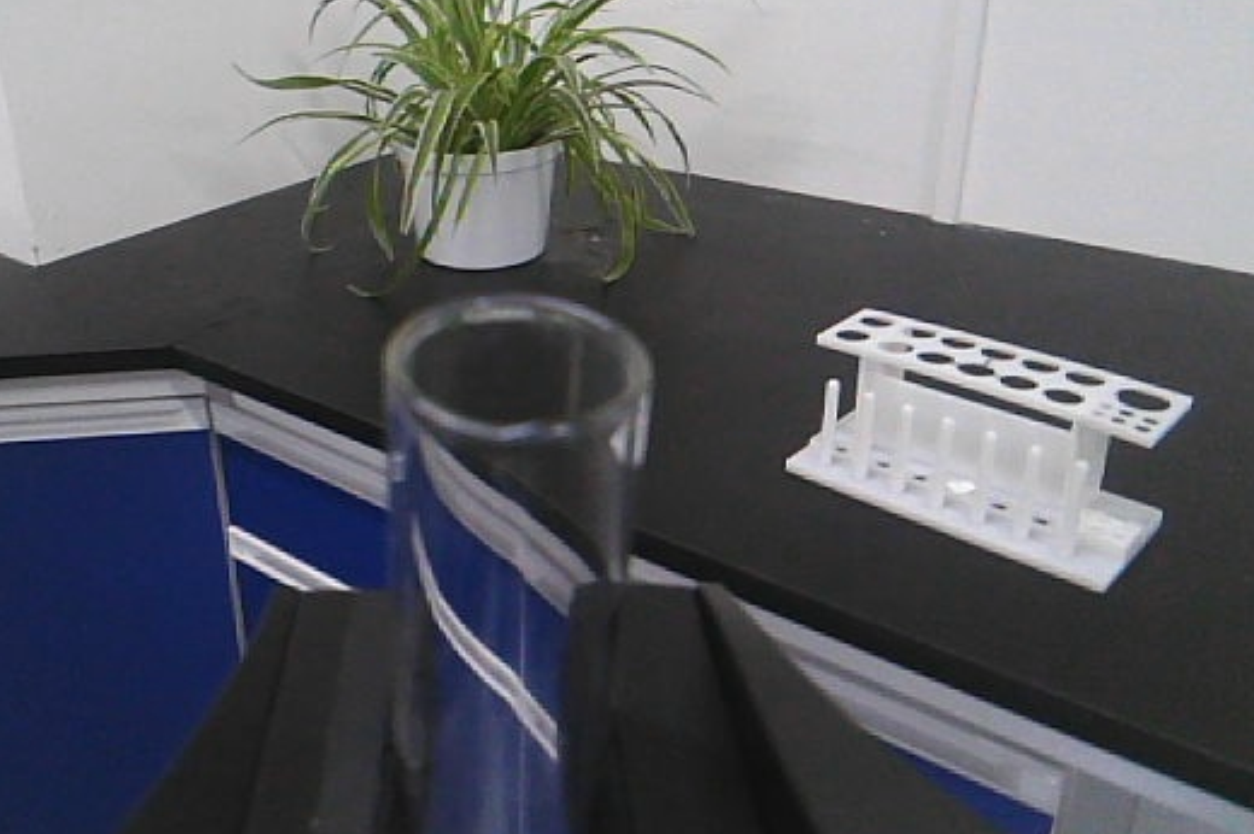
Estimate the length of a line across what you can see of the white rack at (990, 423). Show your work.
Physical size ≈ 13.4 cm
Opposite edges: (957, 535), (1014, 346)
Size in the image = √((1014 − 957)² + (535 − 346)²) = 197 px
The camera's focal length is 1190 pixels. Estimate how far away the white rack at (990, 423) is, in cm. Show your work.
Depth = focal length × physical size ÷ size in the image = 1190 × 13.4 ÷ 197 = 80.9 cm
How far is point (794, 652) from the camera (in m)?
0.74
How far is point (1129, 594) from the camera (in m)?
0.71
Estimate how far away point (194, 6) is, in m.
1.36
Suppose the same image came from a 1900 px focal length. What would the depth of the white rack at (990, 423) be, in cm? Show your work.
Depth = focal length × physical size ÷ size in the image = 1900 × 13.4 ÷ 197 = 129.2 cm
